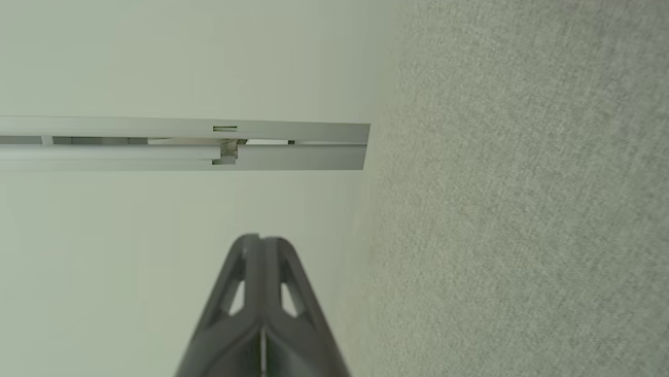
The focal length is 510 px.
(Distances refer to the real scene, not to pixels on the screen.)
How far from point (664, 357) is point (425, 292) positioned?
15.4cm

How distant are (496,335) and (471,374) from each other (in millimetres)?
32

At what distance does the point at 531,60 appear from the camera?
21.3cm

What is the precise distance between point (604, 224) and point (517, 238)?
46 millimetres

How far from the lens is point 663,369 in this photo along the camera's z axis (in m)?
0.16

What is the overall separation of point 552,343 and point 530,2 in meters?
0.13

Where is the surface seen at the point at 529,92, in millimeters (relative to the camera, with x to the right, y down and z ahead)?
(75, -37, 215)

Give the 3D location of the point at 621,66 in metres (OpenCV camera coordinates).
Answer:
(0.086, -0.037, 0.171)

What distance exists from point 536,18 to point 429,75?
0.10 meters

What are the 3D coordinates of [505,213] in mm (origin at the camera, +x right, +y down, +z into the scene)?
(70, 11, 228)

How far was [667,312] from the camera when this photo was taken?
6.11 inches

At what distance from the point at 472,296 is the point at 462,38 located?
126 mm

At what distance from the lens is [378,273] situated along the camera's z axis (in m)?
0.39

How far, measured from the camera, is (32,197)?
0.60m

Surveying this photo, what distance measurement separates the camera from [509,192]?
0.738 ft

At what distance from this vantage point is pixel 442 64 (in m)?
0.29

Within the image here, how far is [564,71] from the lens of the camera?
19.6cm

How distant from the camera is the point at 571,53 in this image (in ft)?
0.63
